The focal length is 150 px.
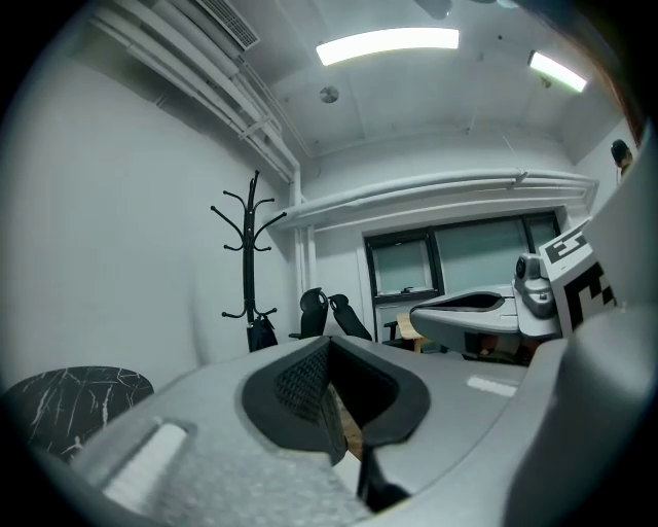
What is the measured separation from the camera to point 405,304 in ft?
6.370

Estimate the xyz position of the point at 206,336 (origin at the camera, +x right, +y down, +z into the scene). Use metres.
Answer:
(-1.001, 0.618, 1.011)

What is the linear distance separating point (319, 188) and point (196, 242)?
1678 mm

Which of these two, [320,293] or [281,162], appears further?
[281,162]

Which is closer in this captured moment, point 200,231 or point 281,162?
point 200,231

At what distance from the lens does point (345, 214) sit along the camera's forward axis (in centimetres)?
180.7

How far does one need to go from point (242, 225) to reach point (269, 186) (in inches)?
34.61

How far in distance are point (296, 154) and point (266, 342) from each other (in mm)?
2451

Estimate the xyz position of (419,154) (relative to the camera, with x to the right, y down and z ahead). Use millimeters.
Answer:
(1275, -1471, 1703)

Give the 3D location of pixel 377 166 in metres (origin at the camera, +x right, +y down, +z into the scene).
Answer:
(0.689, -1.305, 1.875)

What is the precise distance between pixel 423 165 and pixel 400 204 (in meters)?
0.638

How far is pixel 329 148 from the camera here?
2152 mm

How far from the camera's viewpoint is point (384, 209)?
1944mm

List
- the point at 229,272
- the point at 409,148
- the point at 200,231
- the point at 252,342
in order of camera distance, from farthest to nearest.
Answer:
the point at 409,148 > the point at 229,272 > the point at 200,231 > the point at 252,342

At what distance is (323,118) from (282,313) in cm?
277.2

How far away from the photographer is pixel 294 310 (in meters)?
2.081

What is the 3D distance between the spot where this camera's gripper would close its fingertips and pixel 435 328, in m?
0.086

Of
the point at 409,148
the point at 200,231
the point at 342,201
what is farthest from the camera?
the point at 409,148

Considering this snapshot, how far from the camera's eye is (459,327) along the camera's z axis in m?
0.090

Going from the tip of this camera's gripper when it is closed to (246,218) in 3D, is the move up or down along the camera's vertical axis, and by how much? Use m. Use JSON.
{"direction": "up", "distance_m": 0.274}

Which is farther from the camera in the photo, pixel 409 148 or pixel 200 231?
pixel 409 148

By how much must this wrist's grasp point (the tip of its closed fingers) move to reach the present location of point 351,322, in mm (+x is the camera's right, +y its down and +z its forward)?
(222, 549, 1338)

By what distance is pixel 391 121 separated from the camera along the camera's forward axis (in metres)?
1.705

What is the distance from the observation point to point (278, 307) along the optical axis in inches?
76.46

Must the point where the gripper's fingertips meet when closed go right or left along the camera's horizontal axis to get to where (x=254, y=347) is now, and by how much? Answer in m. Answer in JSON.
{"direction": "left", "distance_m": 0.342}

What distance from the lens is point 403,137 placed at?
5.939 feet

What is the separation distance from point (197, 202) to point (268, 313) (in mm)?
1196
